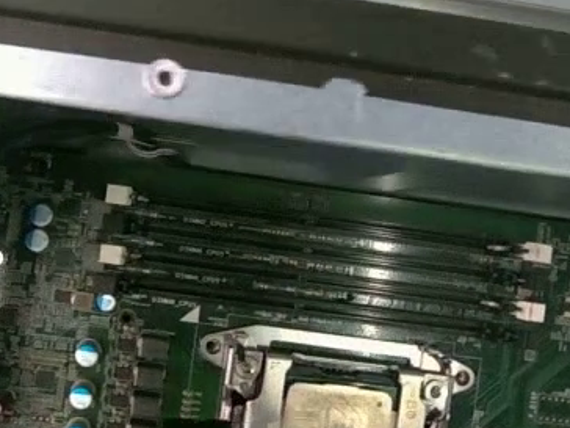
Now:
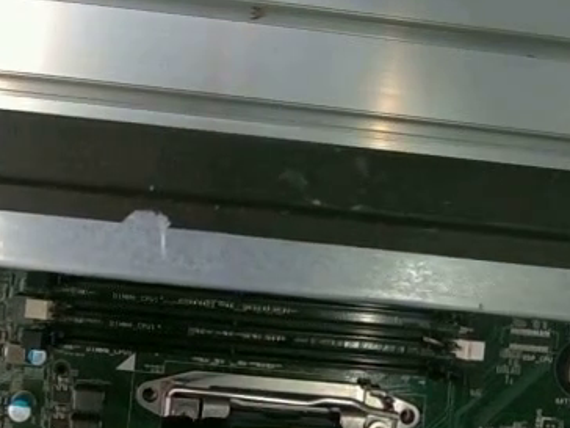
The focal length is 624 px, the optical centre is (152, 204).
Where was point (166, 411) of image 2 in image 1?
[229, 363]
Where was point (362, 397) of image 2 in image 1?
[419, 357]
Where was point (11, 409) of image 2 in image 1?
[78, 354]
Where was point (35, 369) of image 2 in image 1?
[101, 317]
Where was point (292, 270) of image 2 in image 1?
[475, 140]
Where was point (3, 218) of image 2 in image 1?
[211, 79]
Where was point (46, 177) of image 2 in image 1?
[254, 42]
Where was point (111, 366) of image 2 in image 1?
[176, 317]
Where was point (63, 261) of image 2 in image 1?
[265, 122]
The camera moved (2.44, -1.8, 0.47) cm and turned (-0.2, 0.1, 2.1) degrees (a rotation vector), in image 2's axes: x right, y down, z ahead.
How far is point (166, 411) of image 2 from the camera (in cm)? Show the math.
Same point in image 1: (229, 363)
Lens distortion: small
Without the rotation = (229, 363) rotated by (0.2, -0.1, -2.1) degrees = (234, 358)
Parallax in x = 234 - 166 = 68 px
Pixels from centre = 234 - 152 = 82 px
Depth = (focal length * move right - pixels from centre * move ahead) / parallax = (624 * 2.44 - 82 * 0.47) / 68 = (1522.56 - 38.54) / 68 = 1484.02 / 68 = 21.8 cm
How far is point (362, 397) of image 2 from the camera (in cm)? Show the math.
Same point in image 1: (419, 357)
Lens distortion: small
Without the rotation = (419, 357) rotated by (0.2, -0.1, -2.1) degrees = (423, 345)
Parallax in x = 423 - 362 = 61 px
Pixels from centre = 423 - 152 = 271 px
Depth = (focal length * move right - pixels from centre * move ahead) / parallax = (624 * 2.44 - 271 * 0.47) / 61 = (1522.56 - 127.37) / 61 = 1395.19 / 61 = 22.9 cm
